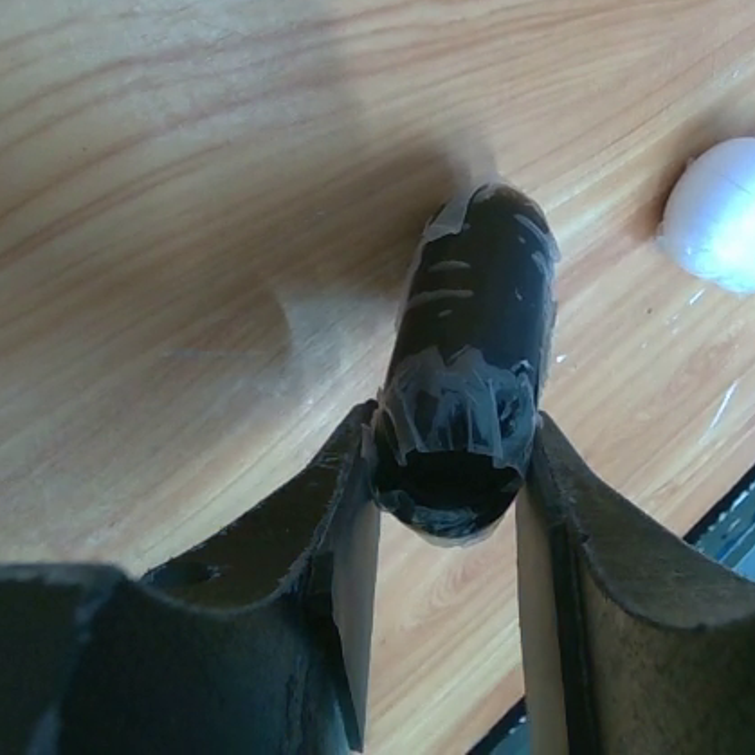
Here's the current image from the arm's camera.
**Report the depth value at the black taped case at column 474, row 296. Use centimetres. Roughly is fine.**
12 centimetres

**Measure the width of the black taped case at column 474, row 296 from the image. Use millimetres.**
24 millimetres

